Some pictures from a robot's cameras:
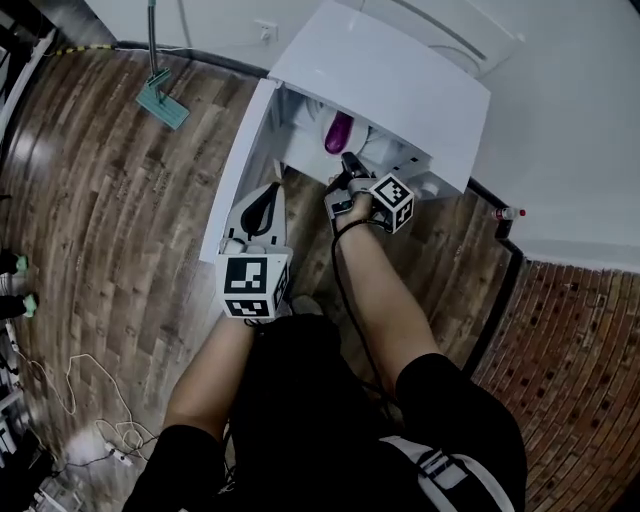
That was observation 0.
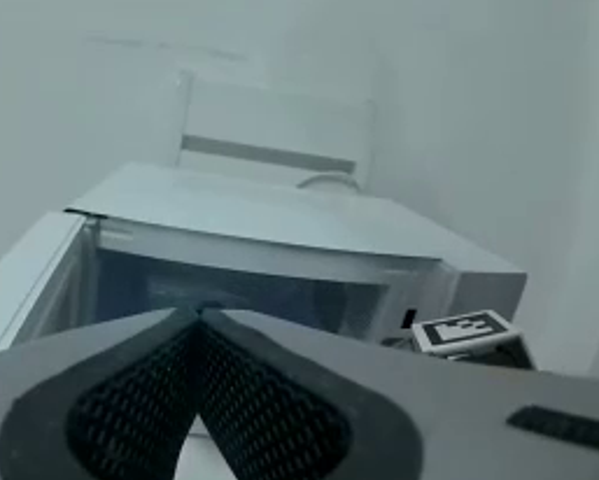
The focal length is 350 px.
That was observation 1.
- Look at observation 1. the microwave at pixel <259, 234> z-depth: 319 mm.
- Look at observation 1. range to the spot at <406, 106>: 658 mm.
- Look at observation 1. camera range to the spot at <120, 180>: 385 mm.
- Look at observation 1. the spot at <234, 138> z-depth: 569 mm.
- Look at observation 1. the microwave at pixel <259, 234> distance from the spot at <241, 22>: 430 mm.
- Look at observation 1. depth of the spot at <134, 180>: 402 mm.
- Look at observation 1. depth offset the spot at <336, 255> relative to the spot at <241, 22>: -198 mm.
